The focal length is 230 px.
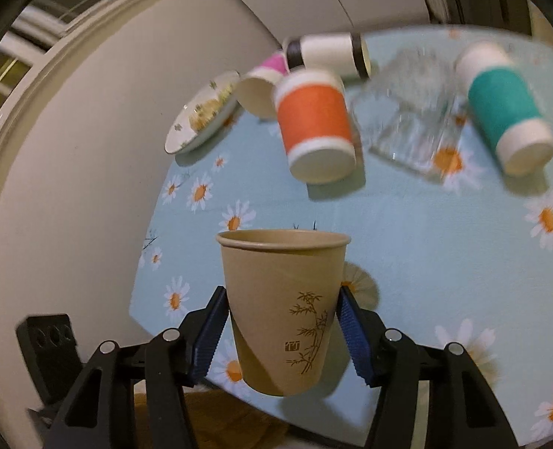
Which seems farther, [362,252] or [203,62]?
[203,62]

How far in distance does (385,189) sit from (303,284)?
12.5 centimetres

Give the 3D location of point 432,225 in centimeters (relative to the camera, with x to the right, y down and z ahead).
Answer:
(11.2, -0.1, 13.8)

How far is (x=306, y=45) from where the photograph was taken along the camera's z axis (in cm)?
20.7

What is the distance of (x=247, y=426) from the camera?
0.933ft

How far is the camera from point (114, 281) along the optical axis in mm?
540

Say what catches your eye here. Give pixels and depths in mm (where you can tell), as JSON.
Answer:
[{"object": "clear glass", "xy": [414, 122]}, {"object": "pink cup", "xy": [265, 81], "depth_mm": 225}, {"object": "orange cup", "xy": [313, 126], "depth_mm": 160}, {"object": "teal cup", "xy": [507, 111]}]

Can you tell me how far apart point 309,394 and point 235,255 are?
13.5 cm

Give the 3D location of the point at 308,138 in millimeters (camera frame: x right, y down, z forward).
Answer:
(23, -64, 160)

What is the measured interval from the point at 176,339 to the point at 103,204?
2.156 feet

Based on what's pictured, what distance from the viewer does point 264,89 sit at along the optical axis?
236 mm

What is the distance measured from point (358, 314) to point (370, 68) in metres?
0.291

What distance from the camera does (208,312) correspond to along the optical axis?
3.58 inches

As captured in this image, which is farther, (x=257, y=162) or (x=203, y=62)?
(x=203, y=62)

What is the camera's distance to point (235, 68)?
94.6cm

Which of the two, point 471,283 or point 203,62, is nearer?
point 471,283

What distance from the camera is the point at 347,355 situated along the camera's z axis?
0.455ft

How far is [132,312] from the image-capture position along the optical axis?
0.339 meters
